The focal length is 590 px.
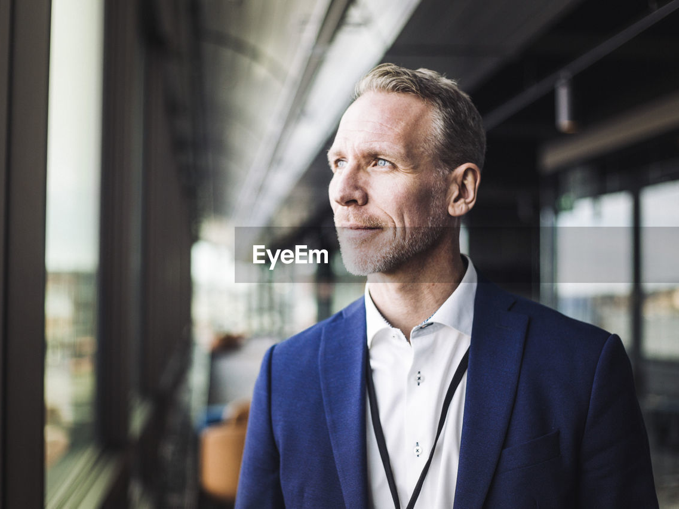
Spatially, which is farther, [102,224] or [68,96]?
[102,224]

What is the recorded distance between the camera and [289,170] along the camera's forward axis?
1525mm

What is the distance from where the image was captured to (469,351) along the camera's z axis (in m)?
1.15

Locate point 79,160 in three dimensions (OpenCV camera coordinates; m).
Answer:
(-1.20, -0.44, 2.75)

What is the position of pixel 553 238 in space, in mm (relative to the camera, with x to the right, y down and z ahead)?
(809, -59, 2217)

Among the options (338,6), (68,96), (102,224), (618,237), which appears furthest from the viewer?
(618,237)

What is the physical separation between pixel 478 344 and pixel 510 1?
110cm

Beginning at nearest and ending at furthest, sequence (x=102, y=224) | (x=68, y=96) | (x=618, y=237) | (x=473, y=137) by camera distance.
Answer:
(x=473, y=137) → (x=68, y=96) → (x=102, y=224) → (x=618, y=237)

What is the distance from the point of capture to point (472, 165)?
113cm

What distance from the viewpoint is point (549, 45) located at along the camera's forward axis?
3.94 meters

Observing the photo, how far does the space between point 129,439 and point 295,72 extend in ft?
8.16

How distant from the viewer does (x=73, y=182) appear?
2636mm

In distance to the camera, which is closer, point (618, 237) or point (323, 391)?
point (323, 391)

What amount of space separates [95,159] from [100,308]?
0.78 meters

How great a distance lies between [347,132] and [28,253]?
1.01 metres

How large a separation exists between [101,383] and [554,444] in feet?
8.95

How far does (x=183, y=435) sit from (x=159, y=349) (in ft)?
3.73

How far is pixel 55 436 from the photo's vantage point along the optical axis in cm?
234

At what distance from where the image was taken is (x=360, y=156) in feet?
3.51

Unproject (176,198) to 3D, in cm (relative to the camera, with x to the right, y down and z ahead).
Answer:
(-236, -81, 857)

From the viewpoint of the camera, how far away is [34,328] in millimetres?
1639

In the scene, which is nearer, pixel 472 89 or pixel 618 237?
pixel 472 89

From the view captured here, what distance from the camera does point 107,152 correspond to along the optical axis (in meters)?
3.10
